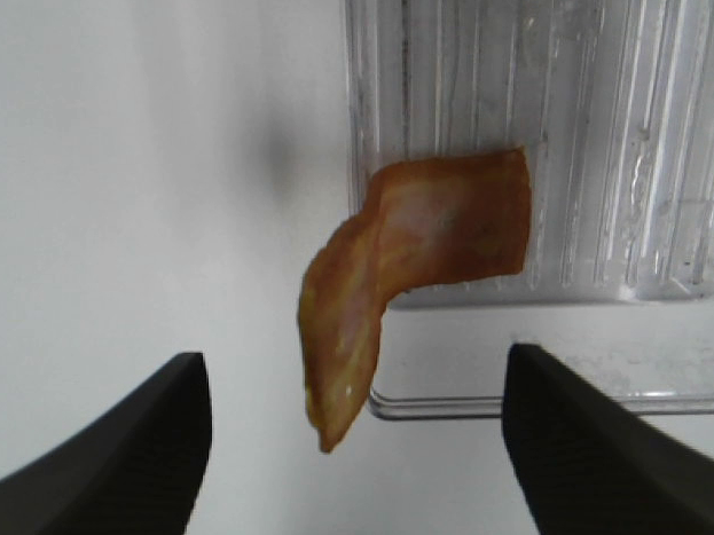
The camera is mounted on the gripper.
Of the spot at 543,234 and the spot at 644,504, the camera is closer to the spot at 644,504.
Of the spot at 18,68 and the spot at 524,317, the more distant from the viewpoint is the spot at 524,317.
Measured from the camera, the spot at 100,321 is 0.206 metres away.
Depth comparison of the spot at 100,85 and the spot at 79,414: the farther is the spot at 79,414.
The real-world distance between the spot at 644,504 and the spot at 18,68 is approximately 0.192 metres.
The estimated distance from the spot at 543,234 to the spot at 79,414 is 0.185 metres.
